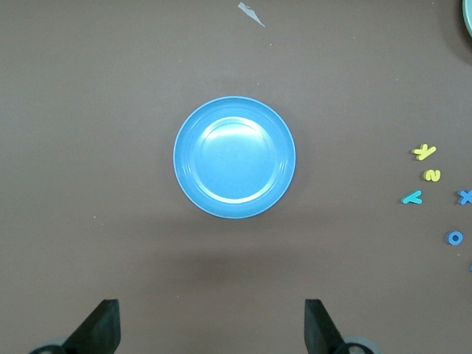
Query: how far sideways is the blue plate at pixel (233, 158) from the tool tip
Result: Around 12 millimetres right.
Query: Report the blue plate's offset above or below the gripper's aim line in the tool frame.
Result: Around 79 millimetres up, I think.
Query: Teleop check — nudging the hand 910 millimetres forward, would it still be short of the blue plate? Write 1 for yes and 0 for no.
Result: 0
